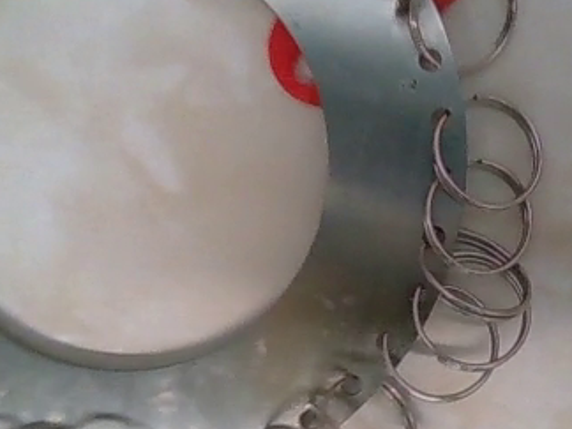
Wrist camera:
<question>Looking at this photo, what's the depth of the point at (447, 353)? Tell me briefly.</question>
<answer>Roughly 140 millimeters from the viewpoint.</answer>
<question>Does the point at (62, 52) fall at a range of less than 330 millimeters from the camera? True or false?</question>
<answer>true</answer>
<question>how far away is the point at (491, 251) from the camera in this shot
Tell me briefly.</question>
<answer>Roughly 137 millimeters from the viewpoint.</answer>
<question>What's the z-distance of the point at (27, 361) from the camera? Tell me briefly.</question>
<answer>153 millimeters.</answer>
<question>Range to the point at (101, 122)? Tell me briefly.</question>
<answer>Looks like 148 millimeters.</answer>
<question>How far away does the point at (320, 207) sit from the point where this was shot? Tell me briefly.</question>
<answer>Roughly 142 millimeters from the viewpoint.</answer>
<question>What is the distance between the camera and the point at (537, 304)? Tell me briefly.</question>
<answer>Roughly 137 millimeters from the viewpoint.</answer>
